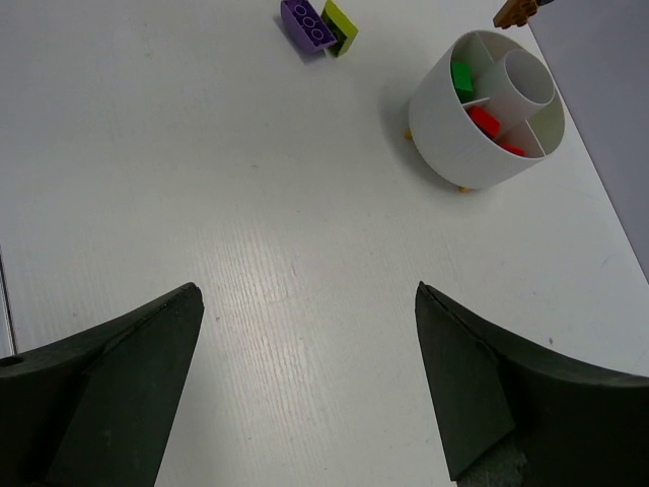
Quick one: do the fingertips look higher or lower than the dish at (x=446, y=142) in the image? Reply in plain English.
In the image, the fingertips appear lower than the dish at (x=446, y=142).
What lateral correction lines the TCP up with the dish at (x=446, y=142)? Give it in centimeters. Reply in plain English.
12.5 cm to the right to line up with the dish at (x=446, y=142).
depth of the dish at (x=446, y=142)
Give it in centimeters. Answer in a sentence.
That's 39.1 cm.
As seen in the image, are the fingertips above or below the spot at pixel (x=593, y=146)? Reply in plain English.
The fingertips appear below the spot at pixel (x=593, y=146) in the image.
